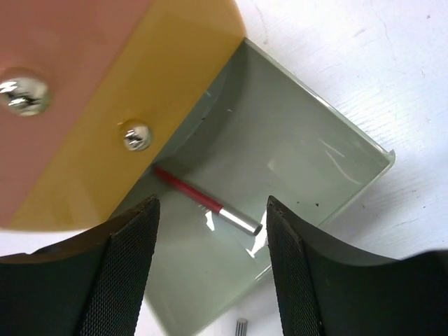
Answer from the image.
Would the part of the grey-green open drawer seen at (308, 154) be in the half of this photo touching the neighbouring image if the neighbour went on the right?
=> yes
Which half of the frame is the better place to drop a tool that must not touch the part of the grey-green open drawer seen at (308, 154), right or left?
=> left
